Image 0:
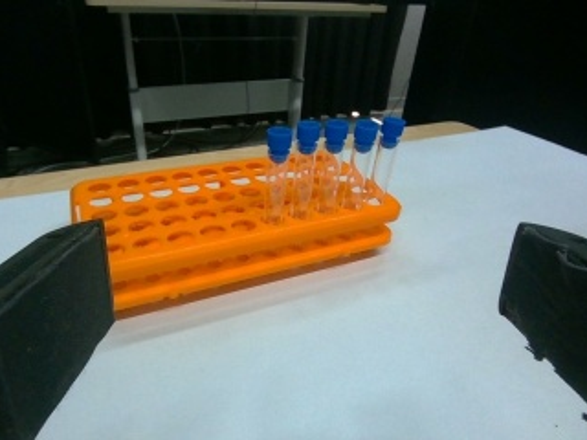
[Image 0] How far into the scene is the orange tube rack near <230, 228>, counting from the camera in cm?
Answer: 27.8 cm
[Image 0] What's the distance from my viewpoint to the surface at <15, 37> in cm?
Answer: 142.7 cm
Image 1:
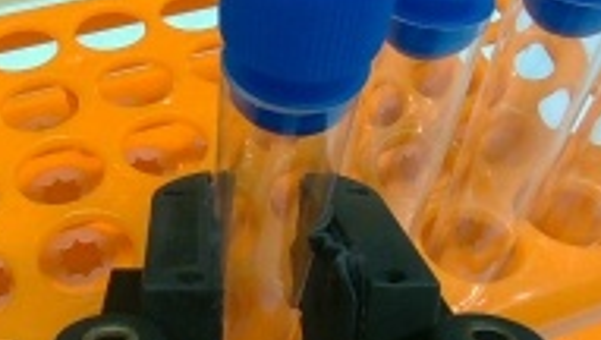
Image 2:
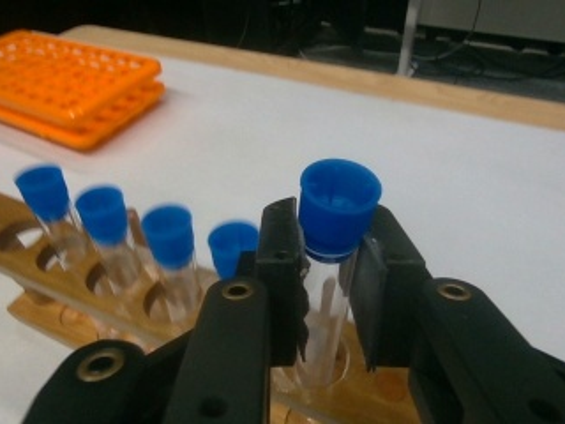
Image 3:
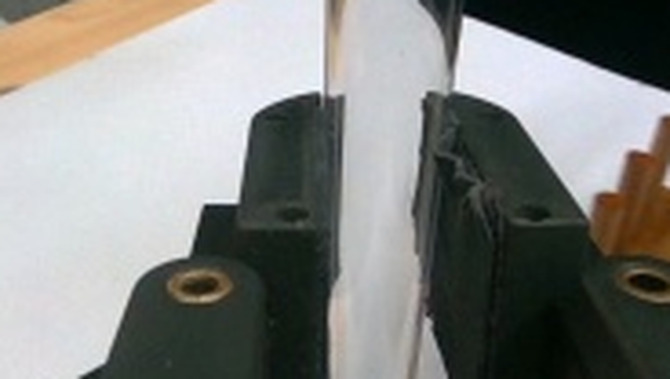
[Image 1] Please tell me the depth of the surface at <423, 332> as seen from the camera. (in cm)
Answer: 7.7 cm
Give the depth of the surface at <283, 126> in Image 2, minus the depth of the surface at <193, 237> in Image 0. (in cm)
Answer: 12.2 cm
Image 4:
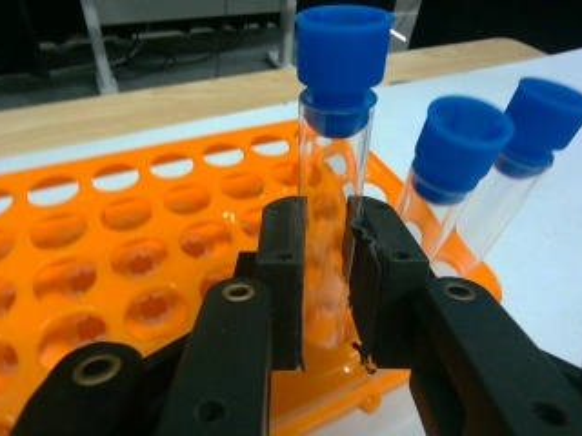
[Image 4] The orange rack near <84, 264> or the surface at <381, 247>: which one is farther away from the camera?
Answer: the orange rack near <84, 264>
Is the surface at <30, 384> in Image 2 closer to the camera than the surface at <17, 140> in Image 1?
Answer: no
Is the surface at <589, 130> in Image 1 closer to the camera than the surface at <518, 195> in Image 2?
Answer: yes
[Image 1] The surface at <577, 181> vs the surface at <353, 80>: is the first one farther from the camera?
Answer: yes
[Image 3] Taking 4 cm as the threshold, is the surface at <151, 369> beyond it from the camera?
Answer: yes
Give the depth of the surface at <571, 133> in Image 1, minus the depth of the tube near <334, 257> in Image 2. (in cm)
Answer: 3.9 cm
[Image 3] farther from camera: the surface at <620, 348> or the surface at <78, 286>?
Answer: the surface at <78, 286>
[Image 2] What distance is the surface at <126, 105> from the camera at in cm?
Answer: 38.9 cm
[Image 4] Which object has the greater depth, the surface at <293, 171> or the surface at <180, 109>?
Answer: the surface at <180, 109>
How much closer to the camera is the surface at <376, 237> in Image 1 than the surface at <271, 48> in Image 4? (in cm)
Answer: 184.8 cm
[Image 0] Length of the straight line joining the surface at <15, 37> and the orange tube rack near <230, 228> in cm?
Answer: 168.0 cm
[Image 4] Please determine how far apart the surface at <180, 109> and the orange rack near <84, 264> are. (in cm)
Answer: 22.4 cm
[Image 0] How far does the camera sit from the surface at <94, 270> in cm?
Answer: 7.8 cm
